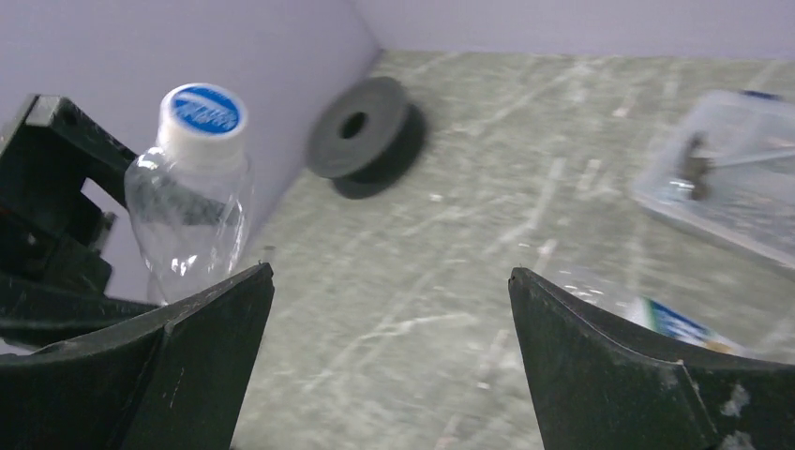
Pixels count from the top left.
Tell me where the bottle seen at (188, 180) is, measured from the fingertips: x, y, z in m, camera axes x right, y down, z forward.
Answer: [-0.086, -0.037, 0.022]
